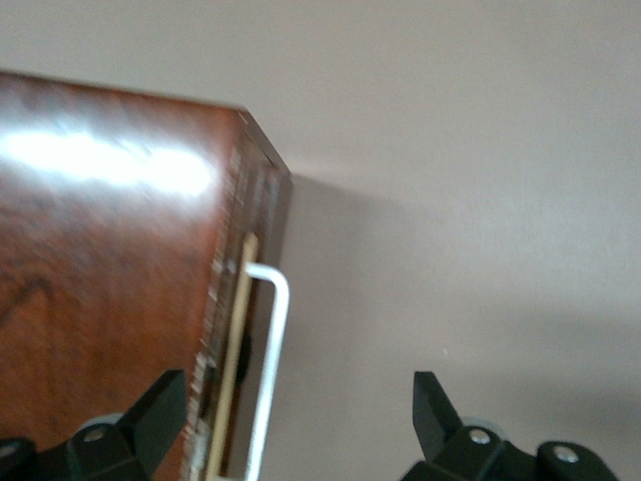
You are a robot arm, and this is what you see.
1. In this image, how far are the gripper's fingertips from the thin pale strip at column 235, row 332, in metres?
Around 0.11 metres
